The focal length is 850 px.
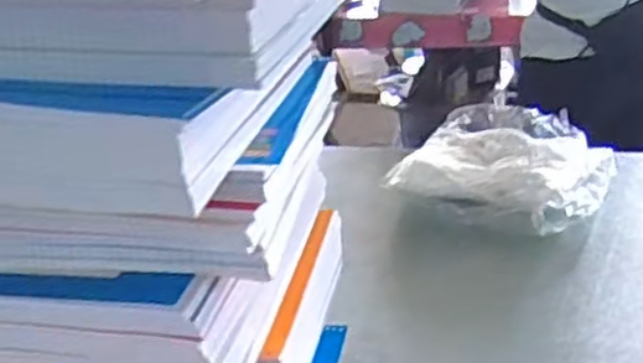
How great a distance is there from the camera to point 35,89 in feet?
1.604

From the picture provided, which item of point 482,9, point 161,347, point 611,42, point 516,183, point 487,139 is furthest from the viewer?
point 482,9

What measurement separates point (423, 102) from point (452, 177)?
1448 mm

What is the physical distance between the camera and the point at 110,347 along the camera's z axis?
51.4cm

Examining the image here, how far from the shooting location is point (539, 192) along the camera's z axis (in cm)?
109.5

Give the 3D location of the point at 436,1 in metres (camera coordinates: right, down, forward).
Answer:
(0.299, -0.466, 2.198)

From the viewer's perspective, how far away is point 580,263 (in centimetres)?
105.3

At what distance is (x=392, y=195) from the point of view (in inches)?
46.92

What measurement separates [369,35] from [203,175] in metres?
1.837

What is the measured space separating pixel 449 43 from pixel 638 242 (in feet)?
4.090

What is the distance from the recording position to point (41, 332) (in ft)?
1.715

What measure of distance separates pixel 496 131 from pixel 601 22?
2.086 feet

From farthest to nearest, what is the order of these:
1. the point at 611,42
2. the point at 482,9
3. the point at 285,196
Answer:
1. the point at 482,9
2. the point at 611,42
3. the point at 285,196

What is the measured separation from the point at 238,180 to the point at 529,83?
1.569 m

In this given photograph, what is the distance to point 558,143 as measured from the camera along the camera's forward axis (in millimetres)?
1236

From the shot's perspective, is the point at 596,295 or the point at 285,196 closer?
the point at 285,196

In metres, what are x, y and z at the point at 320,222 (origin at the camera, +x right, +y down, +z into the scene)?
(-0.001, 0.033, 0.686)

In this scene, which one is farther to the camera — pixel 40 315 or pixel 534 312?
pixel 534 312

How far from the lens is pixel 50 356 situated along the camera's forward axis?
1.747ft

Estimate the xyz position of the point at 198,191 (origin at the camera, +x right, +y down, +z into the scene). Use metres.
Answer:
(-0.066, 0.005, 0.462)

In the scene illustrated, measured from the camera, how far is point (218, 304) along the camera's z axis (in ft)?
1.628

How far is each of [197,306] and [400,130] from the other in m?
2.122
